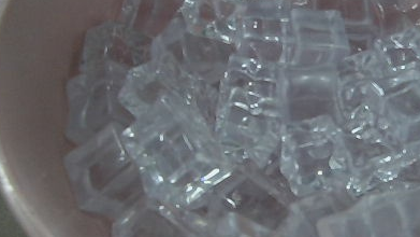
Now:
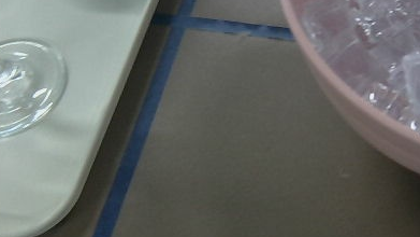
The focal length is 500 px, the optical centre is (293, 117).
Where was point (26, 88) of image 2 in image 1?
out of view
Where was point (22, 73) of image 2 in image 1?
out of view
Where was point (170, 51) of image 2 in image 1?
out of view
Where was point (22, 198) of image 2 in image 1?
out of view
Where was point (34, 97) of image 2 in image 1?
out of view
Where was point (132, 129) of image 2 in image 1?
out of view
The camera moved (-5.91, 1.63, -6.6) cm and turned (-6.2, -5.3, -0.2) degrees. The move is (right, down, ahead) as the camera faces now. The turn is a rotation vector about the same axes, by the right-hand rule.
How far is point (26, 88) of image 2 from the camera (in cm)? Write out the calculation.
Match in image 1: out of view, so can't triangulate
Estimated depth ~ 30.3 cm
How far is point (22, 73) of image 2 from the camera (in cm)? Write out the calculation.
Match in image 1: out of view, so can't triangulate
Estimated depth ~ 30.8 cm
